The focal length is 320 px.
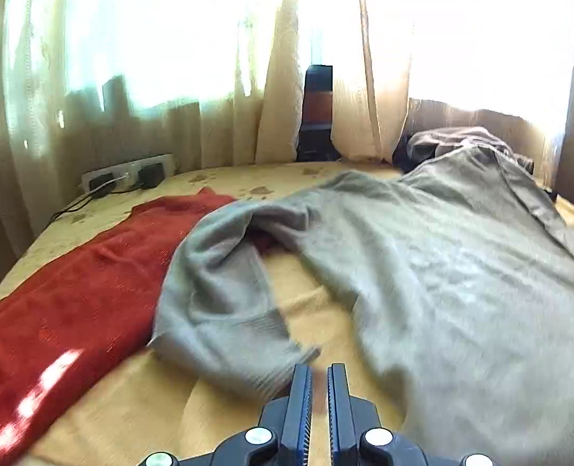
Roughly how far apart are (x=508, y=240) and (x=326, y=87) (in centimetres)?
47.1

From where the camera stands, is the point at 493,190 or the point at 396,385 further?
the point at 493,190

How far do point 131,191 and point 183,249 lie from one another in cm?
39.9

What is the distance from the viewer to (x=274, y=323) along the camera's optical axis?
0.255m

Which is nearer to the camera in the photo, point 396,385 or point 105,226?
point 396,385

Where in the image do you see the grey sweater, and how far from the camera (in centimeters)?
(474,297), 27.6 centimeters

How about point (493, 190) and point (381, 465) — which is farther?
point (493, 190)

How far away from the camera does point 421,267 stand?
325mm

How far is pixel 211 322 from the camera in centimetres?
25.4

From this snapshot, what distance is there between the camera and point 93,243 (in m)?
0.411

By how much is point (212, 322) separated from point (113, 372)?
0.329 ft

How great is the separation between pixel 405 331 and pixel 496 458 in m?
0.129

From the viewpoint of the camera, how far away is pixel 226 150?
68.4cm

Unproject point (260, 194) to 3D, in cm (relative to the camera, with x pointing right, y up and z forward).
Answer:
(-4.5, 6.5, 54.3)

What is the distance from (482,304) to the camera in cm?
26.5

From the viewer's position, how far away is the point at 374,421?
7.9 cm

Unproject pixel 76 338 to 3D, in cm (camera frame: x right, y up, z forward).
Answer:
(-19.4, -8.4, 23.7)

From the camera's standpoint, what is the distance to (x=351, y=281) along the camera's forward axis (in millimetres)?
305

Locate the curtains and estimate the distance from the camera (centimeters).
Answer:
(296, 76), 57.2 centimeters

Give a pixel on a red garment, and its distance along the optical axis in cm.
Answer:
(70, 307), 27.0 cm
